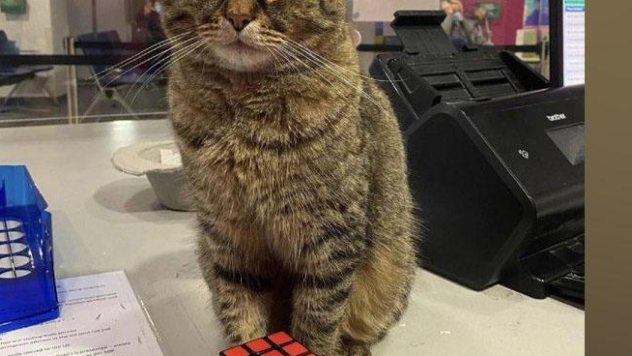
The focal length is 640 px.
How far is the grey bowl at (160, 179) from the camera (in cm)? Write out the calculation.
Endpoints: (113, 153), (194, 209)
Actual span ≈ 22.2 cm
Apparent span = √((194 - 113)² + (209 - 153)²) = 98 px
Depth = focal length × actual span / apparent span = 640 × 22.2 / 98 = 145.0 cm
